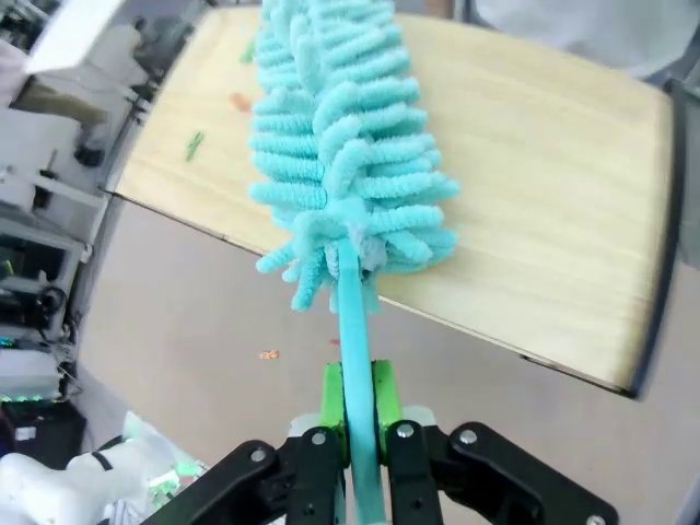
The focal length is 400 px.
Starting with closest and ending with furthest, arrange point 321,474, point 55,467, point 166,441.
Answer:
point 321,474, point 166,441, point 55,467

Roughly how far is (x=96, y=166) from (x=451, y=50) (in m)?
2.627

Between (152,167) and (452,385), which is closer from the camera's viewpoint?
(152,167)

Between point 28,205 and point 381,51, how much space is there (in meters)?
3.246

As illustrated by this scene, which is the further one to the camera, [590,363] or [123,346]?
[123,346]

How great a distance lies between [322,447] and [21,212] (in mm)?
2939

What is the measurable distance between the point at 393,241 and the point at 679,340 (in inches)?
21.80

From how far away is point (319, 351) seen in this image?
0.580 meters

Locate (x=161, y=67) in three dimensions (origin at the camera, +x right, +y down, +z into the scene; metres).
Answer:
(-0.893, -0.954, 1.537)

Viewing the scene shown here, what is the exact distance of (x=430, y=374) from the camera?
0.532 m

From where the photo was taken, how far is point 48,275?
177.3 centimetres

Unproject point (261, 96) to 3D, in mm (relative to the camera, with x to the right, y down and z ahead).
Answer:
(-64, -125, 261)

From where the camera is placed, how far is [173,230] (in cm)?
69.5

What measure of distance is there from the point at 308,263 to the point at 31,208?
3.207 m

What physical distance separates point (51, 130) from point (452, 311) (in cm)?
350.3

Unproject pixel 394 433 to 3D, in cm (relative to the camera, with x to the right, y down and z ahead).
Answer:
(1.4, 5.2, 11.6)

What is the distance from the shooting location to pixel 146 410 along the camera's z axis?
2.150ft

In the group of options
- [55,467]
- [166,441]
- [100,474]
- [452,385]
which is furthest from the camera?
[55,467]

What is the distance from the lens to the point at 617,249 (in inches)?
7.47

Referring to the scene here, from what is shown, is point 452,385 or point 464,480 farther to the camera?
point 452,385

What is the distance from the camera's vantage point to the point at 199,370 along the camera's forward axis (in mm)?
634

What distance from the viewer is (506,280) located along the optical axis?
204 millimetres

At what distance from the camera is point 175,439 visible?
62.8 centimetres
